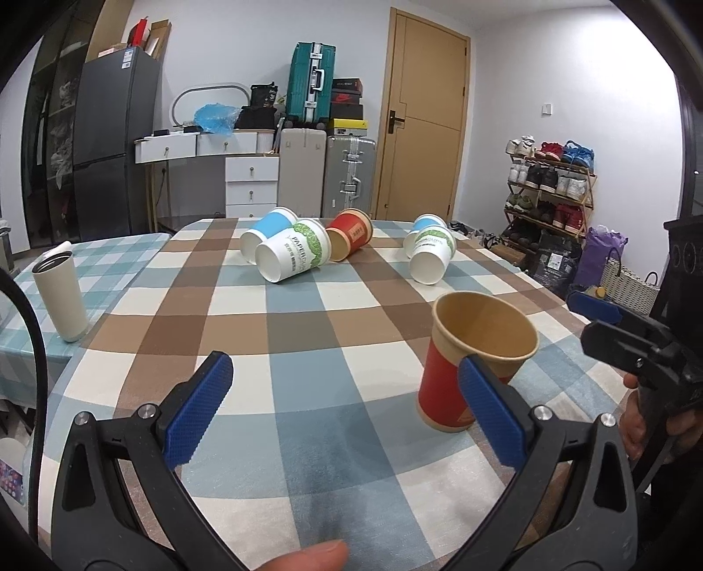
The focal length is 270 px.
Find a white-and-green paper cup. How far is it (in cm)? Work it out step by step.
Location: (298, 248)
Opposite edges: (256, 265), (327, 234)
Span in pixels = √((327 − 256)² + (265 − 234)²) = 77 px
True span ≈ 10.3 cm
Distance from the camera = focal length × true span / span in pixels = 270 × 10.3 / 77 = 36.1 cm
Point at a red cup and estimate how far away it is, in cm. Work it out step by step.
Location: (350, 230)
Opposite edges: (336, 217), (357, 249)
Span in pixels = √((357 − 336)² + (249 − 217)²) = 38 px
True span ≈ 6.2 cm
Distance from the camera = focal length × true span / span in pixels = 270 × 6.2 / 38 = 44.1 cm
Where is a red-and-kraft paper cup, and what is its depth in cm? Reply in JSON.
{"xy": [472, 324], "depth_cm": 18.1}
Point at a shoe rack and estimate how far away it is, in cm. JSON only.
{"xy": [560, 165], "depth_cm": 120.1}
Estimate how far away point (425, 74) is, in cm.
195.9
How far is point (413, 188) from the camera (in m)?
2.44
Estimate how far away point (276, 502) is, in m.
0.11
